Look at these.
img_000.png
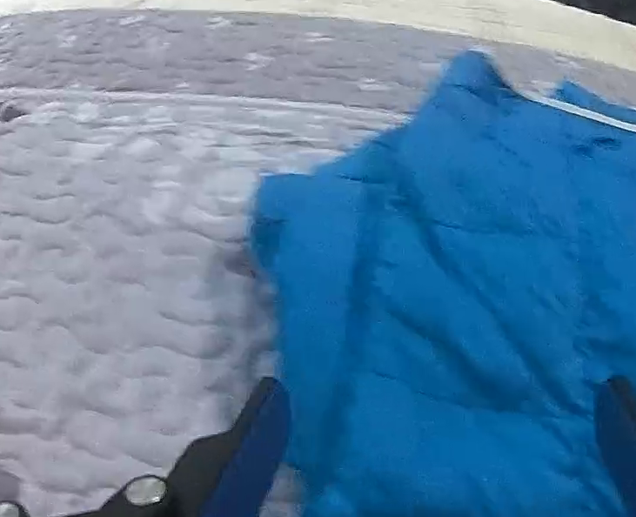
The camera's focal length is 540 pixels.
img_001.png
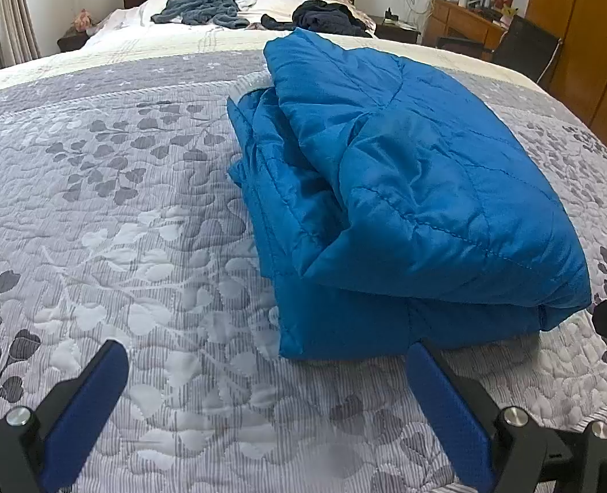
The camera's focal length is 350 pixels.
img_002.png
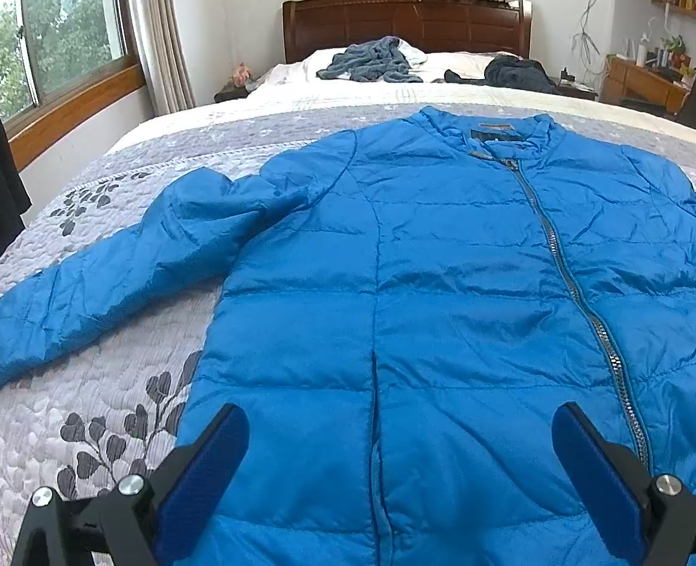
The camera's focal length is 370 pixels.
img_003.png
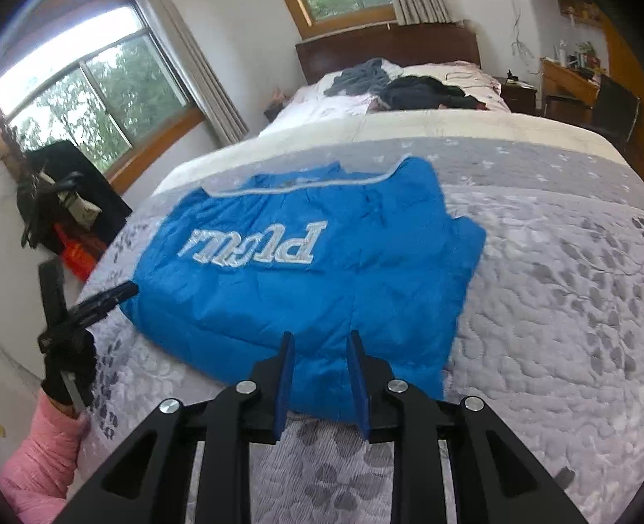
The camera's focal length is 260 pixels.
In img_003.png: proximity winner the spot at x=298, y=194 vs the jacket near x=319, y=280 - the jacket near x=319, y=280
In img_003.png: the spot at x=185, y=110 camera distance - 66 inches
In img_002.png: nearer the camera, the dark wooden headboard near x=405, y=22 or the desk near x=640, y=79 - the desk
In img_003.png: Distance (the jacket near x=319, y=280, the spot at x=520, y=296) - 7 inches
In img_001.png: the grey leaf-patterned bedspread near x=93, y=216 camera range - 10 inches
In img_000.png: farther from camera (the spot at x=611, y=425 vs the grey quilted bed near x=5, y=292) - the grey quilted bed near x=5, y=292
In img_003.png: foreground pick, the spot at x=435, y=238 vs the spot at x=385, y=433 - the spot at x=385, y=433
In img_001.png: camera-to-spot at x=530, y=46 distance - 54 inches
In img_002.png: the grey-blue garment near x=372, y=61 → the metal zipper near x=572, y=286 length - 87 inches
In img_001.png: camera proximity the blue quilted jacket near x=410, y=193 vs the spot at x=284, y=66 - the blue quilted jacket near x=410, y=193
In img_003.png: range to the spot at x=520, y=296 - 7 inches
